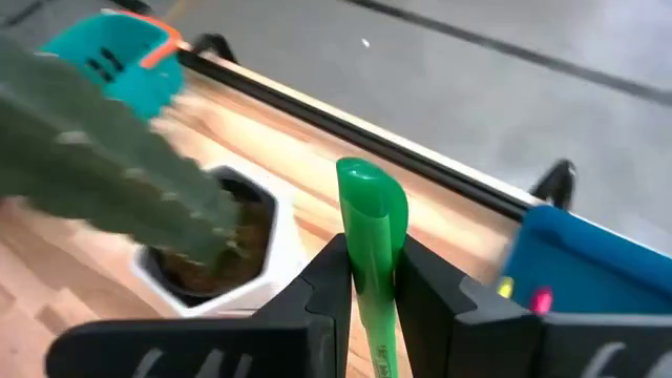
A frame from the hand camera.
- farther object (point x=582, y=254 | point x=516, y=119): Point x=516, y=119.
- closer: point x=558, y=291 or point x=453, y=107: Point x=558, y=291.
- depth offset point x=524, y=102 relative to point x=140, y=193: 134.1 centimetres.
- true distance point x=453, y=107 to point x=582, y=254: 125.5 centimetres.
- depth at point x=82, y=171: 15.4 centimetres.
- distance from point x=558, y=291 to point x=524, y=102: 138.5 centimetres.
